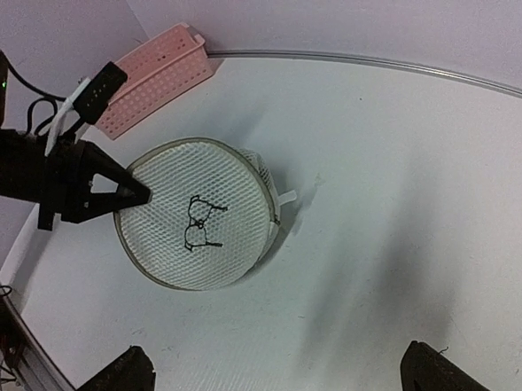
I want a half-size crop that excludes the part of the laundry bag at x=164, y=253. Which half do I discard, left or right?
Answer: Left
Hit the laundry bag at x=164, y=253 from its right side, as seen in the image: would it move toward the picture's middle?
Answer: No
